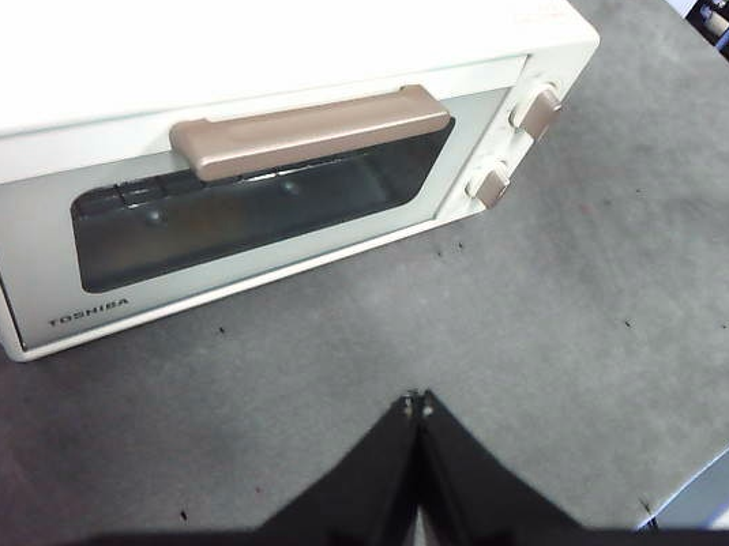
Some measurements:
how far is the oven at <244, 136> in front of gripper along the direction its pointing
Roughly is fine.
roughly 16 centimeters
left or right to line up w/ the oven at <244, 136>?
left
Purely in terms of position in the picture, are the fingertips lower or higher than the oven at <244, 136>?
lower
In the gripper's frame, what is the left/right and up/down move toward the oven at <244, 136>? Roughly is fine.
7 centimeters left, 4 centimeters up
